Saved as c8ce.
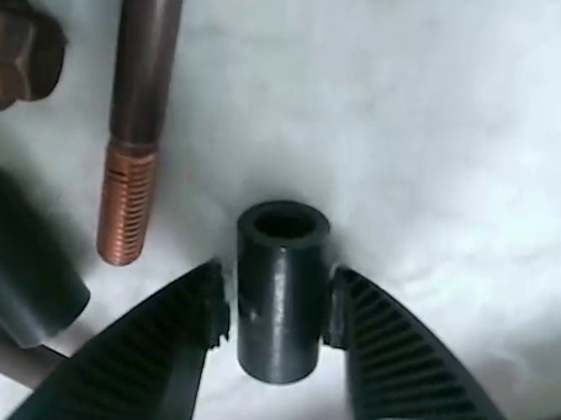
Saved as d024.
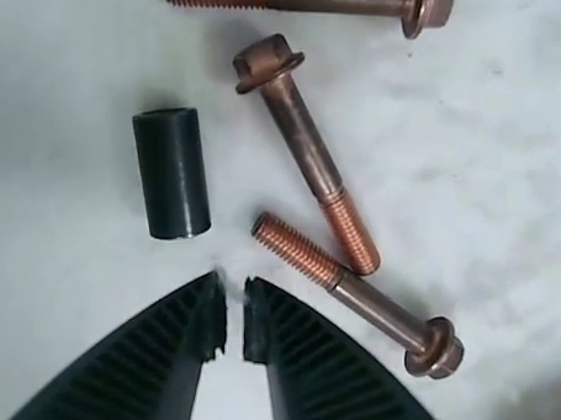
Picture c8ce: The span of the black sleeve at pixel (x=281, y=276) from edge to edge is 19 mm.
